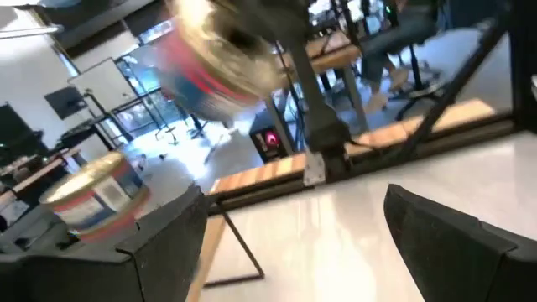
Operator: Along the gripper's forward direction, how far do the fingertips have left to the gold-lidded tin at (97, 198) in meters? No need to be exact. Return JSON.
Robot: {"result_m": 0.13}
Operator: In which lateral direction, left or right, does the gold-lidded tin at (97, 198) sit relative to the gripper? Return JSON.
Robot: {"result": "left"}
